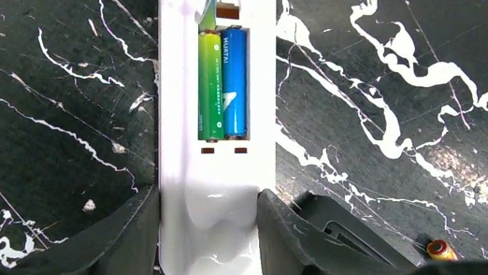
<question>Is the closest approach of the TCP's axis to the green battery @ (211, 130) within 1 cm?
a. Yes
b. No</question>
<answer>b. No</answer>
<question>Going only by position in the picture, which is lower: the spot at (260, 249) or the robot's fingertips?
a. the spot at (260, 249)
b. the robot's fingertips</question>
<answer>a. the spot at (260, 249)</answer>
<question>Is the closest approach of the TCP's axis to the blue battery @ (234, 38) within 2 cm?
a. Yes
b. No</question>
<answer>b. No</answer>
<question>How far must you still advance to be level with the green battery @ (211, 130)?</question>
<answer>1.8 cm</answer>
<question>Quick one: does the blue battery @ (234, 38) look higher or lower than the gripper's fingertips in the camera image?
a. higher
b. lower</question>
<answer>a. higher</answer>
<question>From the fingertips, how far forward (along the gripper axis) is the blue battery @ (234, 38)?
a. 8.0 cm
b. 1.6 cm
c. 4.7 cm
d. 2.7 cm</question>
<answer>c. 4.7 cm</answer>
